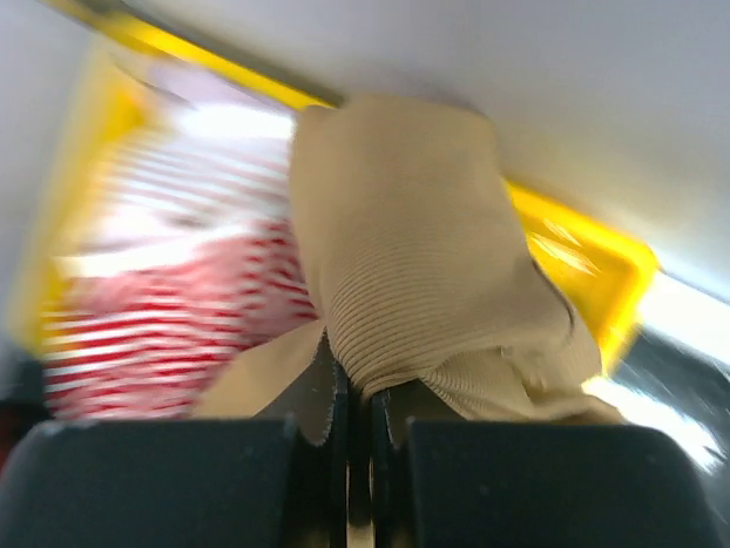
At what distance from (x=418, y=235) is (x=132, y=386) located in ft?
0.753

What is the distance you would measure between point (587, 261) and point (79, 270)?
309mm

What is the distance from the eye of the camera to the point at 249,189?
0.910 feet

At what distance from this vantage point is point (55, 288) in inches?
12.52

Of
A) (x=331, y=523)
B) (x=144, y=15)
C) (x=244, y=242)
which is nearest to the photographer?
(x=331, y=523)

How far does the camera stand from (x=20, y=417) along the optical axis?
1.392ft

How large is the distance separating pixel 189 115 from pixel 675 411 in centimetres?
37.4

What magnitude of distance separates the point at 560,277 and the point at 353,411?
0.762ft

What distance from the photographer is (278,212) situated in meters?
0.271

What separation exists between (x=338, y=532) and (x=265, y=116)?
0.855ft

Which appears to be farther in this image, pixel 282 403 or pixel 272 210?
pixel 272 210

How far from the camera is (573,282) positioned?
279 millimetres

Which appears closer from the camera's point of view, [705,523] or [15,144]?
[705,523]

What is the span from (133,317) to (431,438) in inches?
11.10

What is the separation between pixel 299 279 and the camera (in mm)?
268

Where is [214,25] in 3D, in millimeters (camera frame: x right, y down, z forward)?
(-95, -156, 287)

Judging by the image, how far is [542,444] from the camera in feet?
0.108

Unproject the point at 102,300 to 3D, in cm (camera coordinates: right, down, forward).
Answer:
(-16.1, 1.7, 28.1)

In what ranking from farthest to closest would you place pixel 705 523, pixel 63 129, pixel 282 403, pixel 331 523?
pixel 63 129 → pixel 282 403 → pixel 331 523 → pixel 705 523

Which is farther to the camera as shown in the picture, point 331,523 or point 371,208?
point 371,208

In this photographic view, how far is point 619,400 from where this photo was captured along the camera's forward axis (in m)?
0.303

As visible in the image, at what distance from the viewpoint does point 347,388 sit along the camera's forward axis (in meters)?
0.094

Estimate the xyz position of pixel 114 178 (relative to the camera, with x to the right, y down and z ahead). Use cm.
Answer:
(-16.6, -6.3, 30.3)
